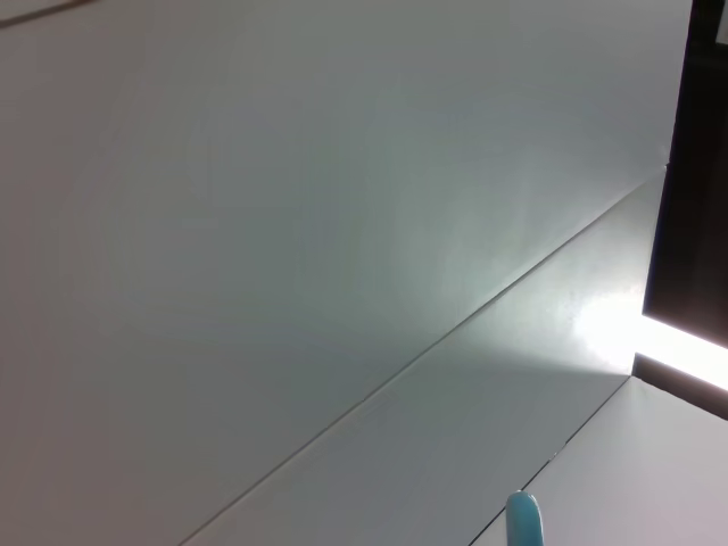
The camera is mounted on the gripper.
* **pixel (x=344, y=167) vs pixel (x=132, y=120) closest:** pixel (x=132, y=120)
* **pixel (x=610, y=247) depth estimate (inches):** 39.7
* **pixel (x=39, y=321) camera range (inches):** 16.0
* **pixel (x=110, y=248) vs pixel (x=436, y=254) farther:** pixel (x=436, y=254)
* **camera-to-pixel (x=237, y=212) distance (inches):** 18.9
